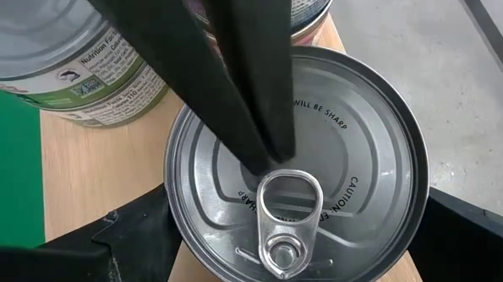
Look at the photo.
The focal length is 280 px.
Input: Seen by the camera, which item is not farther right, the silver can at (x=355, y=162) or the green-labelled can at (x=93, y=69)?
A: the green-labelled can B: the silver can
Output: A: the green-labelled can
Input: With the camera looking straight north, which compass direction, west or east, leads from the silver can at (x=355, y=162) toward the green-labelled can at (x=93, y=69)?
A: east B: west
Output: B: west
